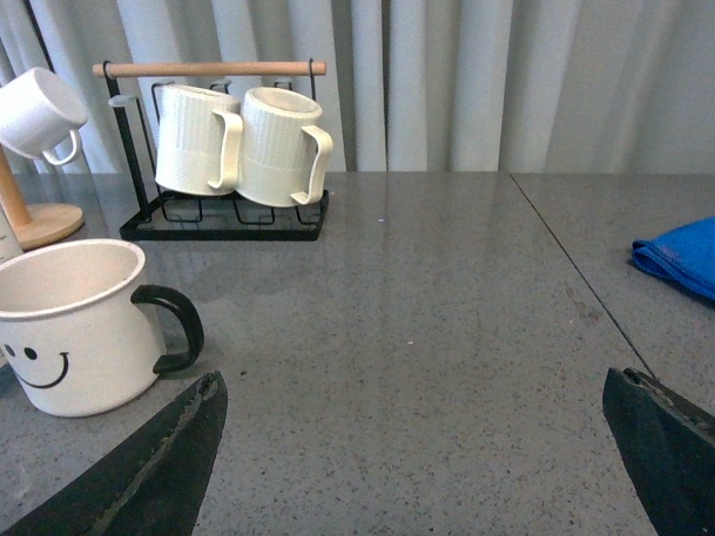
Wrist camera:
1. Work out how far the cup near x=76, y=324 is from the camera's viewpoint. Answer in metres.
About 0.261 metres.
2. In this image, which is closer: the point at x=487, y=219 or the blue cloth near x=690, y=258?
The nearer one is the blue cloth near x=690, y=258.
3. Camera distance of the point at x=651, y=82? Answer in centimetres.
Somewhere near 69.2 centimetres.
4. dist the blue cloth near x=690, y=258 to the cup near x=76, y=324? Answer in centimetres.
~48.9 centimetres
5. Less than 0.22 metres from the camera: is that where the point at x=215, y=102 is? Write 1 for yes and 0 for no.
0
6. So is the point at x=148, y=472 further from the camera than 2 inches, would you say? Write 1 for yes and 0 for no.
1
